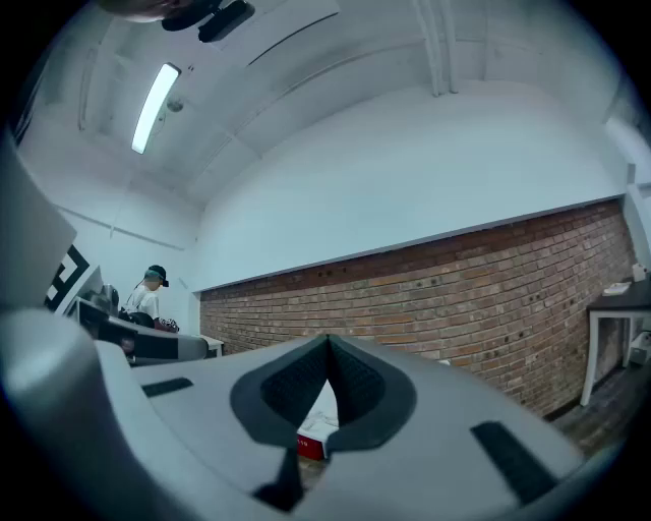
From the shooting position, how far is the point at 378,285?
921mm

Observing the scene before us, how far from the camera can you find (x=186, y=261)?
6.973ft

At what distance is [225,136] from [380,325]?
2691 millimetres

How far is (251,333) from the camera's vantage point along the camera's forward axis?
1329 millimetres

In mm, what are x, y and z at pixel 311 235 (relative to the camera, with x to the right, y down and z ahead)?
(-111, -174, 1071)

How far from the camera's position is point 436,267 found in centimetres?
78.5

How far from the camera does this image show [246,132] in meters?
1.492

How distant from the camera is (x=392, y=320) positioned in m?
0.834

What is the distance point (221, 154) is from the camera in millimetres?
1690

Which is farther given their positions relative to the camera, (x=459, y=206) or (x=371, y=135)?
(x=371, y=135)

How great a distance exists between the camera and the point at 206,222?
2.263 metres

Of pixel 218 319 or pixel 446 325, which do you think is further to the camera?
pixel 218 319

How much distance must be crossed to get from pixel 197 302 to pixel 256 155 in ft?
8.112

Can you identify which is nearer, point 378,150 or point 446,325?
point 446,325

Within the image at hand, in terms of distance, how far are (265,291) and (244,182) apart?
5.163 feet

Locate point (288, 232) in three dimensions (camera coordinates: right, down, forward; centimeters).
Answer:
(-31.1, -22.0, 118.8)

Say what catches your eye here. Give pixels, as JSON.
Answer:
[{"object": "cap", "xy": [159, 271]}]

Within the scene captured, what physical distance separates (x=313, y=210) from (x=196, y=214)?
289.0 centimetres
